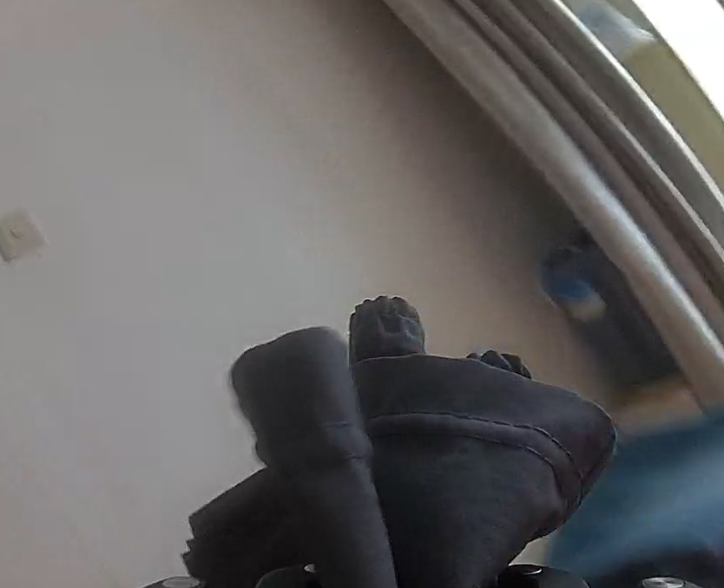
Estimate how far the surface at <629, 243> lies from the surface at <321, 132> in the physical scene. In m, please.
about 0.71 metres
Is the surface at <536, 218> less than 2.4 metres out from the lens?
yes
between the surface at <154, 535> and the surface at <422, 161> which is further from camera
the surface at <422, 161>
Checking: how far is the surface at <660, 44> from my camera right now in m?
about 1.54 metres
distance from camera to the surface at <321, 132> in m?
about 1.42 metres
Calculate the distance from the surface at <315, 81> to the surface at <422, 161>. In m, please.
about 0.32 metres
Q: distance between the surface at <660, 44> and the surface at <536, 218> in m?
about 0.62 metres
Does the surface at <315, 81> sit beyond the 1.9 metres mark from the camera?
no
